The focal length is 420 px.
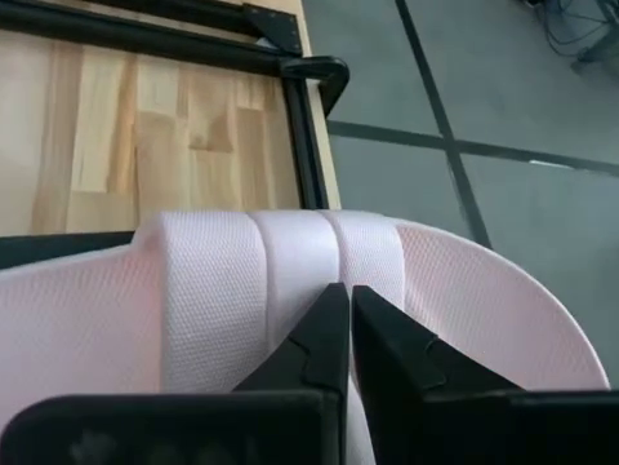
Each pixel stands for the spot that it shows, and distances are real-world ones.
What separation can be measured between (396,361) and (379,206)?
151.0 cm

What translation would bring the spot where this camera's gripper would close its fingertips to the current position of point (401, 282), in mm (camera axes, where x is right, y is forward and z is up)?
(12, 4, 4)

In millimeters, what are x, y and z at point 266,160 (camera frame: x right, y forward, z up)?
(-40, 391, 66)

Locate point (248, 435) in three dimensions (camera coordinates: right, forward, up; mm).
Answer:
(-5, 35, -17)

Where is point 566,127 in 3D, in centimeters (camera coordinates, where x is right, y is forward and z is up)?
(142.1, 226.3, 58.0)

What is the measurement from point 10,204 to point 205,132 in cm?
16.1

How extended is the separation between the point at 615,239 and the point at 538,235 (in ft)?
1.726

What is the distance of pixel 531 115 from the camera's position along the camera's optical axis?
2188 millimetres

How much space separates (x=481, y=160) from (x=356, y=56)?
0.740m

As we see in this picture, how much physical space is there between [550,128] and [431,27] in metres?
0.833

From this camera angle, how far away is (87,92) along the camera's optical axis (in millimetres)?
356

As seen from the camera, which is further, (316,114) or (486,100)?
(486,100)

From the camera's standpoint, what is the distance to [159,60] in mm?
397

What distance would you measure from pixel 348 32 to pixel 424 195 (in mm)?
882

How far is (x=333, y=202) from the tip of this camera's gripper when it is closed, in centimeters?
28.2

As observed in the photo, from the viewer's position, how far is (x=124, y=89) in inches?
14.57

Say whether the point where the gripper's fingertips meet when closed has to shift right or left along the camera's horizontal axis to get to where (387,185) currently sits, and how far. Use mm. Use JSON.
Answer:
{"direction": "right", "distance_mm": 288}

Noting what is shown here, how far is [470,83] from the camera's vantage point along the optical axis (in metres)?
2.117

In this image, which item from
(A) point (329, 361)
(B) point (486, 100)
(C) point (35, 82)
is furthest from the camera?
(B) point (486, 100)

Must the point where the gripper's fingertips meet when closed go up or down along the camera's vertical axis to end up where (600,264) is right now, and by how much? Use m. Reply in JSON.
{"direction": "down", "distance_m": 0.126}

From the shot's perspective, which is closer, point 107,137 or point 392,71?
point 107,137

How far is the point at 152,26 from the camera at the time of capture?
0.389 meters

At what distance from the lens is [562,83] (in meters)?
2.460

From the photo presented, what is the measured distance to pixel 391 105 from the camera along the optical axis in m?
1.828

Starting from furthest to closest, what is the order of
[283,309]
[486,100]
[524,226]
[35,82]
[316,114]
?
[486,100]
[524,226]
[316,114]
[35,82]
[283,309]

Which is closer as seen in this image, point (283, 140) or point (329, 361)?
point (329, 361)

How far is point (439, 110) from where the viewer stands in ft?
6.313
